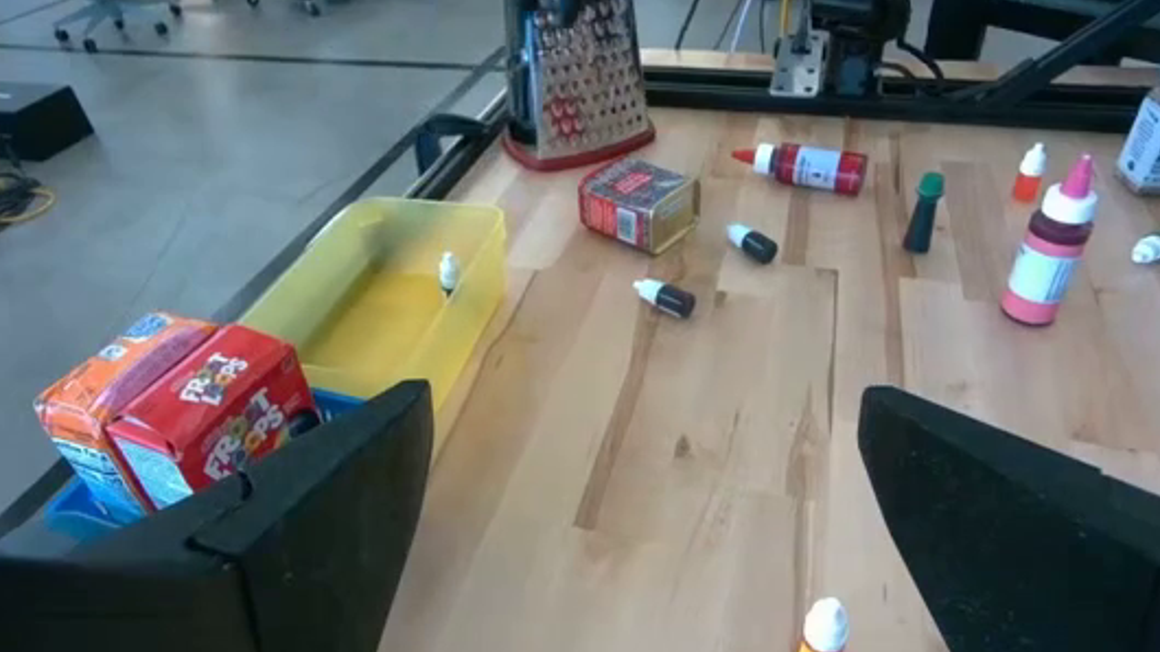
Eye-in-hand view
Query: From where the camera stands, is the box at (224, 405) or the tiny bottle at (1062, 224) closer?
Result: box
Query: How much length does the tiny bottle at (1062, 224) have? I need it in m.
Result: 0.102
